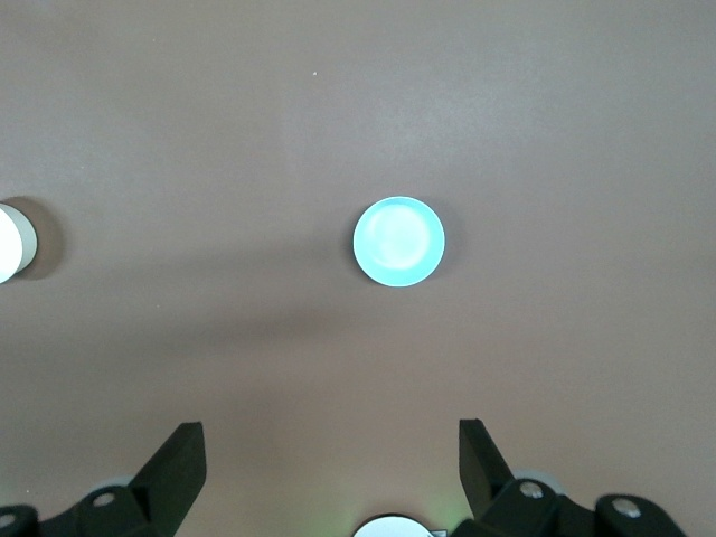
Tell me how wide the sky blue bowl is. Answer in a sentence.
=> For the sky blue bowl, the width is 12.2cm.
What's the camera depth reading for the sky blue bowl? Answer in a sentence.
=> Relative to the camera, the sky blue bowl sits at a depth of 60.0cm.
